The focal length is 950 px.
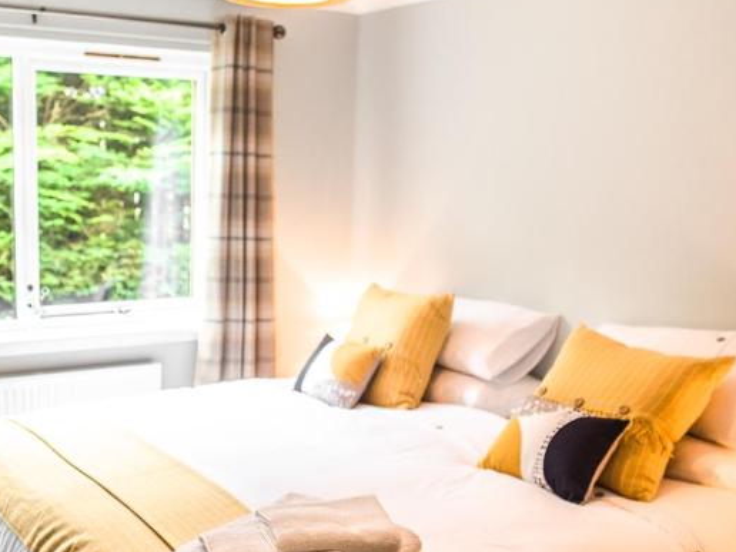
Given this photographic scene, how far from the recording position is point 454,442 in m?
3.15

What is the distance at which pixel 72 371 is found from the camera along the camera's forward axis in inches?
157

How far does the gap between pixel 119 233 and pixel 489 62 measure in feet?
5.85

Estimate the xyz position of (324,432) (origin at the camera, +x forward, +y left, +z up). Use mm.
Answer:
(3175, 148, -526)

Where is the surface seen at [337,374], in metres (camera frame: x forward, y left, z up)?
(3.61, 0.12, -0.37)

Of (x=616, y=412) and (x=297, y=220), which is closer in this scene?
(x=616, y=412)

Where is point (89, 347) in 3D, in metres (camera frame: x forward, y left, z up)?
(4.05, 1.22, -0.31)

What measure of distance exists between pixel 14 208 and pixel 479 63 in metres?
2.07

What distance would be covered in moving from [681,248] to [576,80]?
2.58 feet

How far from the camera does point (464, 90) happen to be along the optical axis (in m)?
4.19

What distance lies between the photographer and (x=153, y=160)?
4353 millimetres

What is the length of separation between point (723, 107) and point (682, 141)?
0.59ft

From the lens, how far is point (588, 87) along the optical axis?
3.70 meters

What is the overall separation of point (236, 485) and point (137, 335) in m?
1.69

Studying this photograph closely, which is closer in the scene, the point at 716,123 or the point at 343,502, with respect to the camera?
the point at 343,502

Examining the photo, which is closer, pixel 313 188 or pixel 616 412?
pixel 616 412

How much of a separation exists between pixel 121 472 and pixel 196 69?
229cm

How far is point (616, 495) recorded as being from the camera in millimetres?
2739

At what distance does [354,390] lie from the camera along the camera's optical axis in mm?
3576

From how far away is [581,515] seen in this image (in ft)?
8.34

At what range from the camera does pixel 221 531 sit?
83.0 inches

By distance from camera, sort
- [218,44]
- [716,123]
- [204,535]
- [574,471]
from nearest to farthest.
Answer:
[204,535] < [574,471] < [716,123] < [218,44]

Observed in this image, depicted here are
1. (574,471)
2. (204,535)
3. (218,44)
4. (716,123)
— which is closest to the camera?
(204,535)
